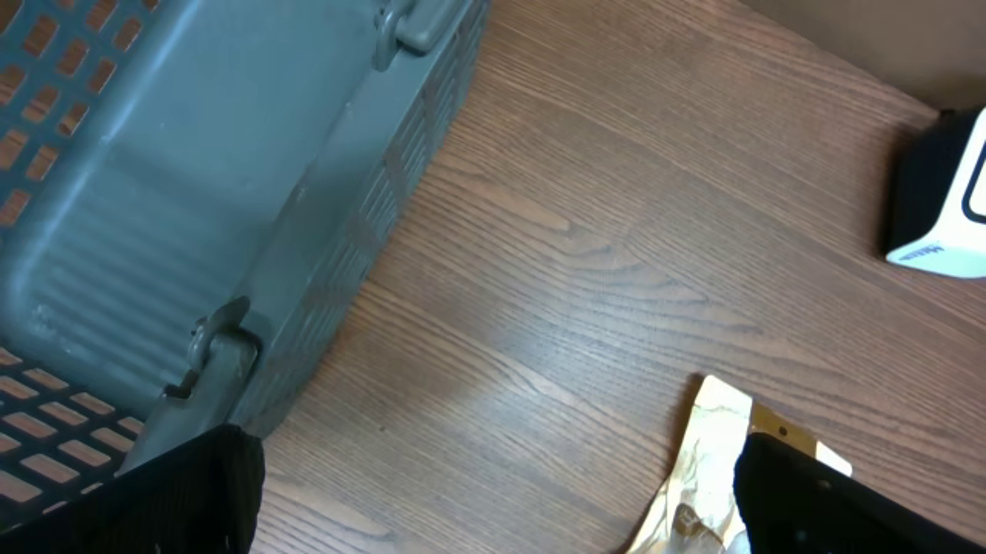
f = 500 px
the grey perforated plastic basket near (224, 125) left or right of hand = left
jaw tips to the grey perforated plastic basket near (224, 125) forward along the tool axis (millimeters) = 342
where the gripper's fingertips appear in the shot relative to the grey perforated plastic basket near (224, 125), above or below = below
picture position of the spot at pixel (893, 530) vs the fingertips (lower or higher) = lower
